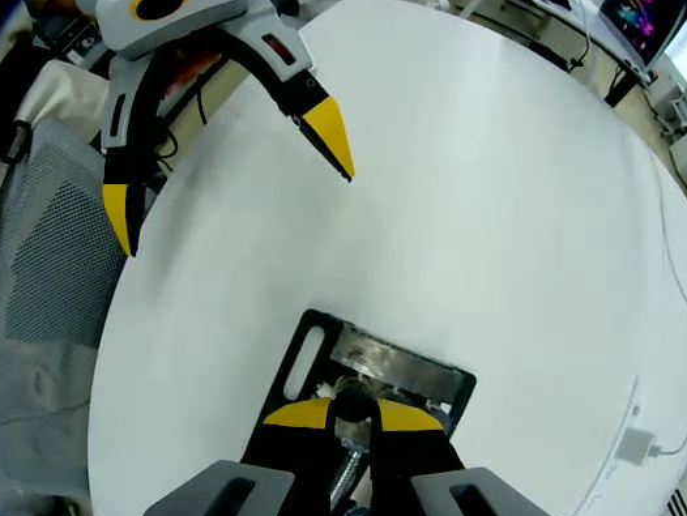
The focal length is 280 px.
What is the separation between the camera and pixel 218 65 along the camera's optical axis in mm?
1206

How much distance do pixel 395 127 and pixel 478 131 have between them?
0.287ft

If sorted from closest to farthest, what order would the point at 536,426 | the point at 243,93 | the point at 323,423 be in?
the point at 323,423 < the point at 536,426 < the point at 243,93

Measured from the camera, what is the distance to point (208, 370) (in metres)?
0.184

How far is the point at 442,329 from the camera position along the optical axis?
0.189 metres

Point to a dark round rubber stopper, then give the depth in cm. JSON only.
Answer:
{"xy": [354, 401], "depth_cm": 11.8}

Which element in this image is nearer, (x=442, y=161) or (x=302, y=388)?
(x=302, y=388)

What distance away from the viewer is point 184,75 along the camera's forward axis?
0.403 feet

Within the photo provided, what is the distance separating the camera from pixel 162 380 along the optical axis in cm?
18.1

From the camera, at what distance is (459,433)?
0.169 metres

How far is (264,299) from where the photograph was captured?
0.646 feet

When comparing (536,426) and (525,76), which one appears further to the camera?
(525,76)

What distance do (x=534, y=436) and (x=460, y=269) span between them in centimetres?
17.2

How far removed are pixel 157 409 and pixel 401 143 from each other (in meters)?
0.322

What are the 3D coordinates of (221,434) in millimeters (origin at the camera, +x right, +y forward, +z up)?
(-98, 172, -139)

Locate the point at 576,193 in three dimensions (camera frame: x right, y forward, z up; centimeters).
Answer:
(25.3, 21.7, 7.3)

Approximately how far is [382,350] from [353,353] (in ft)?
0.052

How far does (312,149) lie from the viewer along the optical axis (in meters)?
0.228
